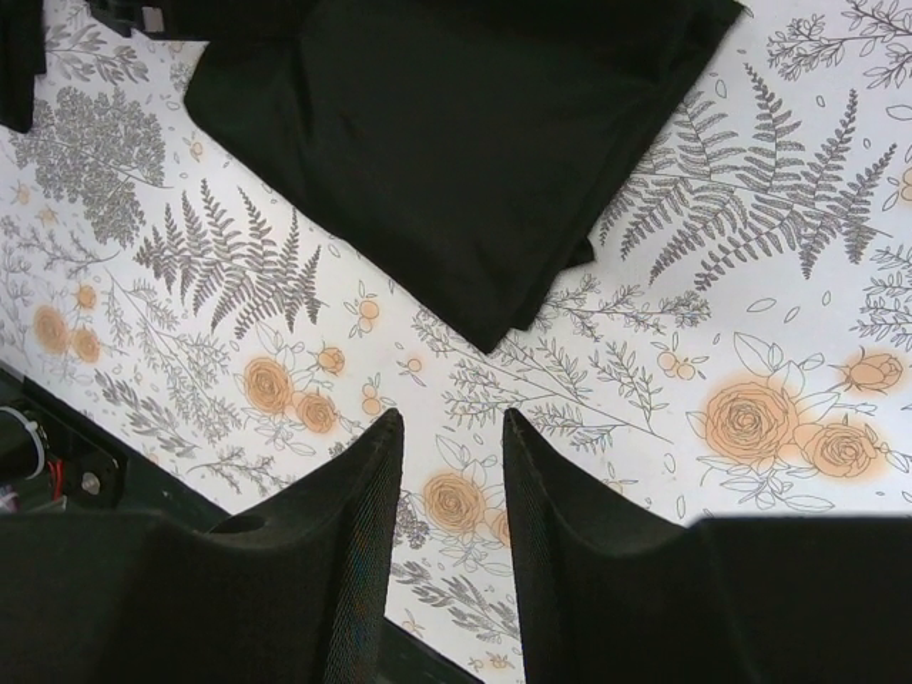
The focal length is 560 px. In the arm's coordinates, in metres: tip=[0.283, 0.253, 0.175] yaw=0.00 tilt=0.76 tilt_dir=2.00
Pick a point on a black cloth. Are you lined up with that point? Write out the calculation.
Black cloth: pixel (460, 136)
Spot straight below the gripper: (568, 331)
Offset right in the picture ≈ -0.053 m
Offset up in the picture ≈ 0.098 m
Picture right, in the arm's axes = (cos(yaw), sin(yaw)) = (cos(0.00), sin(0.00)) = (1.000, 0.000)
Picture up, in the arm's axes = (-sin(yaw), cos(yaw)) = (0.000, 1.000)
Move = offset right × picture right + offset up × picture up = -0.053 × (1.000, 0.000) + 0.098 × (0.000, 1.000) = (-0.053, 0.098) m
Target = tip + move = (0.283, 0.253) + (-0.053, 0.098) = (0.230, 0.351) m
Distance to move = √((-0.053)² + 0.098²) = 0.111 m
Lined up (within 0.02 m)? 0.111 ≥ 0.02, so no
